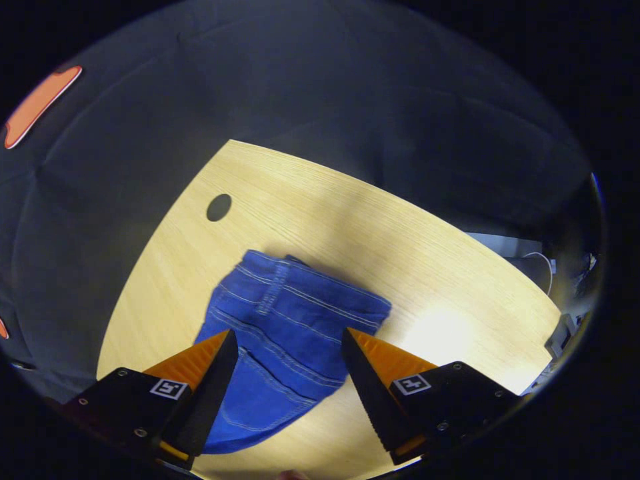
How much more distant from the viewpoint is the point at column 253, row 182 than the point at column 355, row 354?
22.2 cm

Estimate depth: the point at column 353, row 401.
17.2 cm

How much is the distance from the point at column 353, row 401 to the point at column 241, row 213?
33.6 cm

